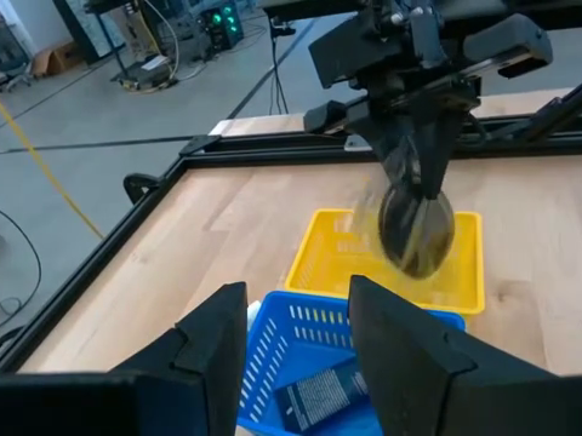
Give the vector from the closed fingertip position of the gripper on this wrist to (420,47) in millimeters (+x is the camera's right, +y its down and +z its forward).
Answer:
(78, -126, 140)

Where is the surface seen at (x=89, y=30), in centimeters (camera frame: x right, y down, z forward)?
(-285.2, -264.7, 531.1)

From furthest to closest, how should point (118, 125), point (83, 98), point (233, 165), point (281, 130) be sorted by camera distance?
point (83, 98) > point (118, 125) > point (281, 130) > point (233, 165)

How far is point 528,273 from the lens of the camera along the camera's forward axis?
368mm

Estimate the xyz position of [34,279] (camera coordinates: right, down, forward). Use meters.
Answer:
(-1.409, 0.337, 2.032)

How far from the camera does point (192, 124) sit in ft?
10.679

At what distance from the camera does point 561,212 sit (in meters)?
0.416

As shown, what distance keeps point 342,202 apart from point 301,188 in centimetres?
7.3

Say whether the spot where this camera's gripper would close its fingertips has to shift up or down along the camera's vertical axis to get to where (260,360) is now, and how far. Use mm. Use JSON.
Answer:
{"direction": "down", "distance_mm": 94}

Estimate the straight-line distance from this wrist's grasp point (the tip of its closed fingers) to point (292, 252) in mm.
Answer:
349

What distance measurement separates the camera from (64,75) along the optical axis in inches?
227.24

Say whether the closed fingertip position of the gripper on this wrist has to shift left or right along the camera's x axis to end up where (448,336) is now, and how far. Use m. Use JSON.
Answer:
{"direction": "right", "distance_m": 0.027}

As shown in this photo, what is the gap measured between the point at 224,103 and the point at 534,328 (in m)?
3.418

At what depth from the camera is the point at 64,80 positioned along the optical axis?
5616 mm

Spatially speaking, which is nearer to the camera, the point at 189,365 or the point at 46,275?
the point at 189,365

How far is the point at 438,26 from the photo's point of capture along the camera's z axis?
0.254 metres

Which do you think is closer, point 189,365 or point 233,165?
point 189,365

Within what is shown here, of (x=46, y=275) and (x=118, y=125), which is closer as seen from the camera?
(x=46, y=275)

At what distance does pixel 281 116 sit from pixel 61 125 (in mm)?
4358

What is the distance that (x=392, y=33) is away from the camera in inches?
9.87

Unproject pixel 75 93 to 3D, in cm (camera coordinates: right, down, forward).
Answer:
(-289.7, -167.4, 504.9)

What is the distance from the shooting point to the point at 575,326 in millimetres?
320

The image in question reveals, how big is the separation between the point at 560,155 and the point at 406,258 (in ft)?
1.031

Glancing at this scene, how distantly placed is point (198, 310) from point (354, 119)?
0.867ft

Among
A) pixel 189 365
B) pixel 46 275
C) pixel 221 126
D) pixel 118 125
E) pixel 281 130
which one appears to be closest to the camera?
pixel 189 365

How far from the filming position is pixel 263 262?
45.5 centimetres

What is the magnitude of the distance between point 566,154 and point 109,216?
2380mm
